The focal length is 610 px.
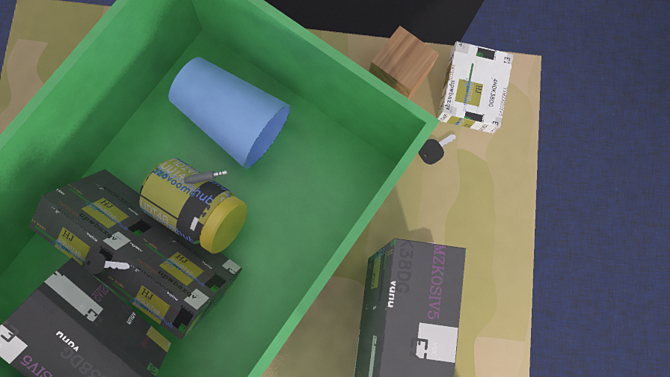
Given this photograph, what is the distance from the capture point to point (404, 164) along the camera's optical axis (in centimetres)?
53.7

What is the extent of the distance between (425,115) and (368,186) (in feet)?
0.570

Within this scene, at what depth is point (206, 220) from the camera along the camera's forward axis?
1.953 ft

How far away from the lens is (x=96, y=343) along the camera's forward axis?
0.507m

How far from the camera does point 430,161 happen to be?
0.711 meters

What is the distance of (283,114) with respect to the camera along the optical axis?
0.687m

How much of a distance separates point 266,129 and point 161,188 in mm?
150

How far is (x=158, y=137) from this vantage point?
0.702 m

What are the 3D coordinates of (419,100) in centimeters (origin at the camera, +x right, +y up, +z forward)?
(10.0, 10.4, 72.8)

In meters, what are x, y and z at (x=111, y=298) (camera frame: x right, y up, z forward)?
(-0.208, -0.102, 0.570)

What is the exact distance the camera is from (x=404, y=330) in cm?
47.1

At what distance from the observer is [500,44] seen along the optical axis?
157.1cm

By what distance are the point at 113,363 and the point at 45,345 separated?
2.23 inches

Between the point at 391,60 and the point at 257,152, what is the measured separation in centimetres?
18.2

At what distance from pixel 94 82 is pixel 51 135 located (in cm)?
6.4

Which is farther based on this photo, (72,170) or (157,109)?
(157,109)

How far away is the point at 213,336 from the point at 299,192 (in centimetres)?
18.3

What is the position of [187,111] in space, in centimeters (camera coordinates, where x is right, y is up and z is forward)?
(-15.7, 8.2, 65.2)

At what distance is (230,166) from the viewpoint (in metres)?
0.699
